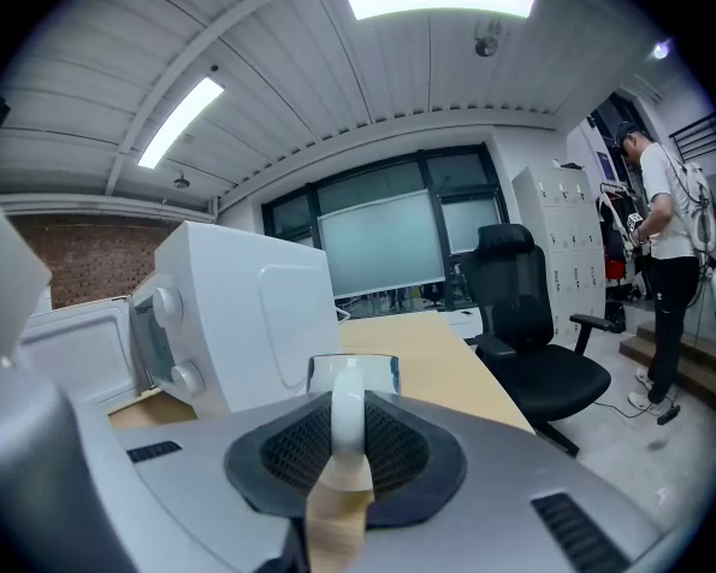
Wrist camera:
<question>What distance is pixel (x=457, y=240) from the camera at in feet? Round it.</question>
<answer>7 feet</answer>
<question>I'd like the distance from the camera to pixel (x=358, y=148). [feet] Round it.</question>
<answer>7 feet</answer>
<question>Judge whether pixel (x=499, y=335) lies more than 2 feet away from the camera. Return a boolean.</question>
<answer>true</answer>
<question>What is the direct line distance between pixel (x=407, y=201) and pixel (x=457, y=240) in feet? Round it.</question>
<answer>3 feet</answer>
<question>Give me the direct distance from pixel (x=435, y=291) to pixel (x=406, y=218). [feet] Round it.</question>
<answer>4 feet</answer>
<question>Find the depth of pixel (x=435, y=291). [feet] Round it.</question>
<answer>8 feet</answer>
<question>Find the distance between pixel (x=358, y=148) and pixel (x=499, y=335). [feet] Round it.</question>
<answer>8 feet</answer>
